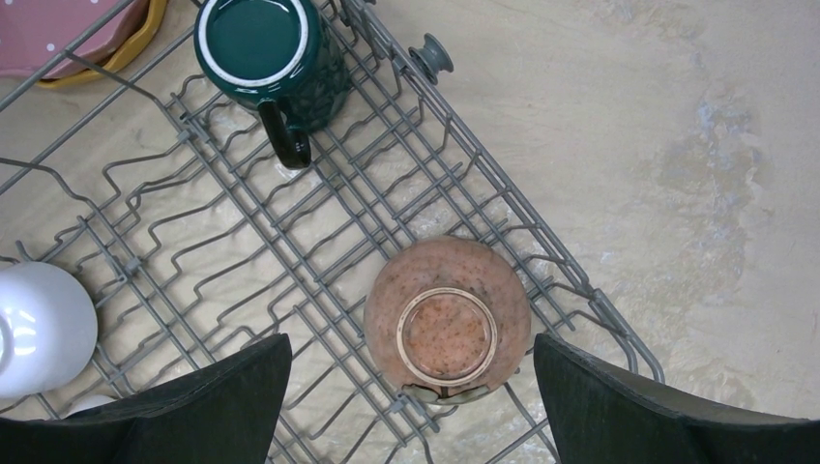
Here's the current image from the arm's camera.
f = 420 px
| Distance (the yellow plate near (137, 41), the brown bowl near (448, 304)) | 32.9 centimetres |
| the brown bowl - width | 11.6 centimetres |
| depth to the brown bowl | 27.6 centimetres |
